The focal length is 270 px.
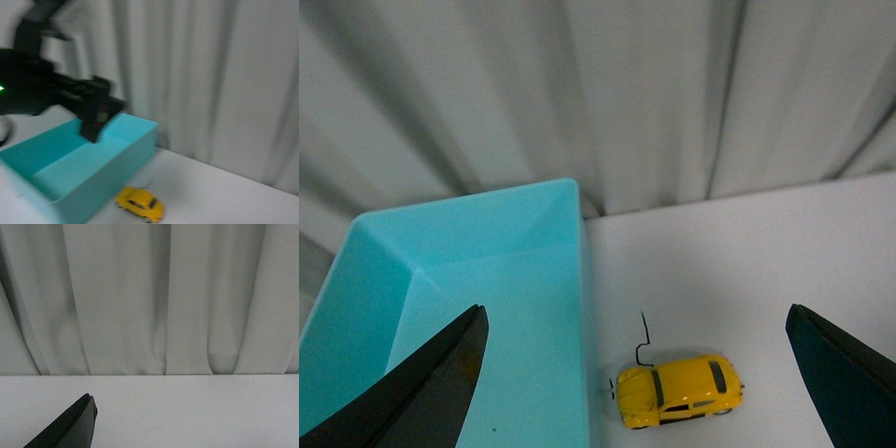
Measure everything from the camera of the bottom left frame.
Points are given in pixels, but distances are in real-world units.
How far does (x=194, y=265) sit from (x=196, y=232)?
1.69 inches

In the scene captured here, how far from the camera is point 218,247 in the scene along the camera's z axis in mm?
348

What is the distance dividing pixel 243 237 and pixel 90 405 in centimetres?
32.6

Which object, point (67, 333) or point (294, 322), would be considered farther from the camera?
point (67, 333)

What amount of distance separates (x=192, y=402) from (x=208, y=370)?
72mm

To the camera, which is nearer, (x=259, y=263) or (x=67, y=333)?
(x=259, y=263)

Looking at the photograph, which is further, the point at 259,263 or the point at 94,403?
the point at 259,263

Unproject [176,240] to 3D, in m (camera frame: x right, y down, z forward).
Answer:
(0.034, -0.119, 0.333)

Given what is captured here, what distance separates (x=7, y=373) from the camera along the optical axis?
53.3 centimetres

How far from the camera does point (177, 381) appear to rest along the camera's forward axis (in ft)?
1.609

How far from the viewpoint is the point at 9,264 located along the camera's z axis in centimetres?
38.9

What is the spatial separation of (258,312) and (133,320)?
0.188 m

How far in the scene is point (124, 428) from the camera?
16.19 inches

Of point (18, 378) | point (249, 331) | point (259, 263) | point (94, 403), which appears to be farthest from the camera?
point (18, 378)

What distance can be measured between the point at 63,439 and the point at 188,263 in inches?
12.20

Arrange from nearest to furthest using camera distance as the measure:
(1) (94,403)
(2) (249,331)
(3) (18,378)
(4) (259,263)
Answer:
(1) (94,403)
(4) (259,263)
(2) (249,331)
(3) (18,378)

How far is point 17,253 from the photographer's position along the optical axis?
1.195 feet

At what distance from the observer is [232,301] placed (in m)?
0.396

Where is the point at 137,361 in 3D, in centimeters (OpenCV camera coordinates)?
(-2.0, 4.7, 48.7)

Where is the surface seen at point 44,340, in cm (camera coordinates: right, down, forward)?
(-17.0, 0.7, 45.3)

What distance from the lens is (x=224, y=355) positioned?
46.3 centimetres

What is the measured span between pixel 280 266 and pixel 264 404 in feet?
0.734

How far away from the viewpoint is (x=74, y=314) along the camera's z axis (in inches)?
17.20
